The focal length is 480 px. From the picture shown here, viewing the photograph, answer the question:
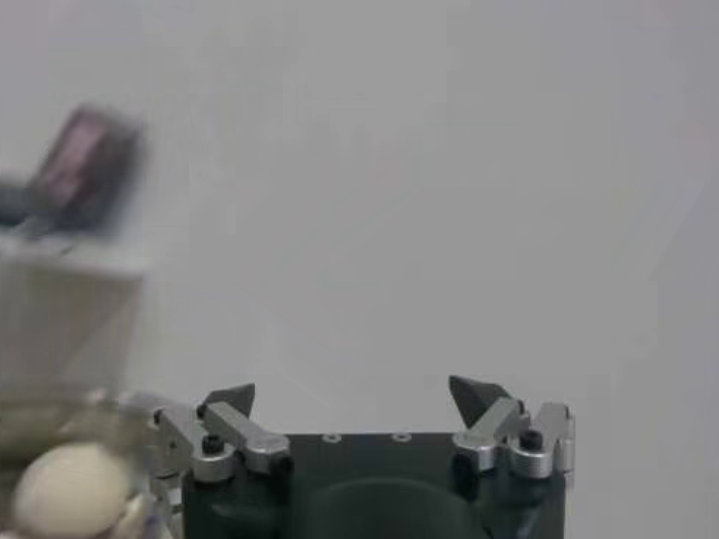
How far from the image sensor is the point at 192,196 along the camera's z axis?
0.906 meters

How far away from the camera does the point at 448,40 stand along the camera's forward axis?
2.248 ft

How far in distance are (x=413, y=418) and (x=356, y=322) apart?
14.6cm

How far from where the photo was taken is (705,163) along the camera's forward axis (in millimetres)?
478

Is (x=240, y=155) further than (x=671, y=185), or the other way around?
(x=240, y=155)

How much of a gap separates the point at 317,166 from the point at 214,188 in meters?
0.234

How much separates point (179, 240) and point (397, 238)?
462 mm

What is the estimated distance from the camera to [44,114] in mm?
1319

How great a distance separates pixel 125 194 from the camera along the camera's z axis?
1034 millimetres

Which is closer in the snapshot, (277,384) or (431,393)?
(431,393)

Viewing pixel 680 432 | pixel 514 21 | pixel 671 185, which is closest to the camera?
pixel 680 432

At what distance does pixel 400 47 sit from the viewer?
0.730m

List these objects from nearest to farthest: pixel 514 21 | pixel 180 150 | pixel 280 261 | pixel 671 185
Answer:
1. pixel 671 185
2. pixel 514 21
3. pixel 280 261
4. pixel 180 150

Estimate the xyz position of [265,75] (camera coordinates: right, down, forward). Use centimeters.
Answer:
(-17.3, -35.5, 88.1)

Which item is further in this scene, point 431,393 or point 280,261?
point 280,261

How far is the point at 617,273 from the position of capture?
49.8cm

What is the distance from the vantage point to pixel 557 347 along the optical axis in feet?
1.669

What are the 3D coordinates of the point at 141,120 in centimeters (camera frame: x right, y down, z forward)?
(-49.9, -33.9, 107.8)

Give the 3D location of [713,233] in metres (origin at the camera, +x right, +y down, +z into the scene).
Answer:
(0.326, -0.033, 0.460)

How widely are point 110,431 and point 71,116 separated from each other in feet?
3.815

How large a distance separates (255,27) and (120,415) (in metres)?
0.805

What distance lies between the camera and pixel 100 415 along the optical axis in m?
0.380

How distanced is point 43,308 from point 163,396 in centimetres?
53.5
